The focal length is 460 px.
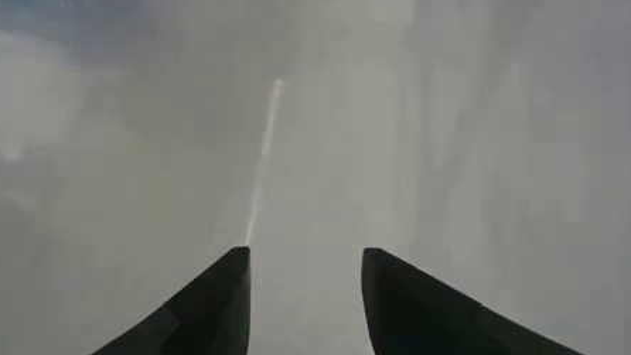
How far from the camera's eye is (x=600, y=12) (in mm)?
308

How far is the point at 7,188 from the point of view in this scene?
0.258m

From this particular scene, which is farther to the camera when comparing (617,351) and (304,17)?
(304,17)

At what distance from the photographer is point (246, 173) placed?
261 mm

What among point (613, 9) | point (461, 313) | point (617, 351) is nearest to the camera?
point (461, 313)

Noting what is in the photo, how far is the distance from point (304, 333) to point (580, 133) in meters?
0.184

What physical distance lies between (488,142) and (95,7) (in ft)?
0.955

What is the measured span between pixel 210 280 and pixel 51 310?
0.190 meters

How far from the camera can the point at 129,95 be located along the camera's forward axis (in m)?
0.289

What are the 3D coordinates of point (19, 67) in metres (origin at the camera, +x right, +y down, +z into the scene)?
(-0.211, -0.079, 0.305)

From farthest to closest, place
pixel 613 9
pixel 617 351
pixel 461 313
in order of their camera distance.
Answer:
1. pixel 613 9
2. pixel 617 351
3. pixel 461 313

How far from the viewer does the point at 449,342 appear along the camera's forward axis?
67 millimetres

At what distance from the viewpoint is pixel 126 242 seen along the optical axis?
9.54 inches

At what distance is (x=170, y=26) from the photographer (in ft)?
1.045

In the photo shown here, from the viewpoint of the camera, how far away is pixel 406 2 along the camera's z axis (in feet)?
1.048

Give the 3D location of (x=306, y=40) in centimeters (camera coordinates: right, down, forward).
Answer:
(-0.7, -9.1, 30.7)

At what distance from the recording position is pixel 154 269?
23.3 cm

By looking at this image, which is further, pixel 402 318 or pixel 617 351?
pixel 617 351

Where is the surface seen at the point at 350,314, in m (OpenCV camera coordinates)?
(0.016, 0.064, 0.215)

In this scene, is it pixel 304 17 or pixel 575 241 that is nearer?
pixel 575 241

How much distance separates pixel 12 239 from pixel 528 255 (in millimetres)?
274

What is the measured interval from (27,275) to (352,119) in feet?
0.666

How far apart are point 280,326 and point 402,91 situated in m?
0.156
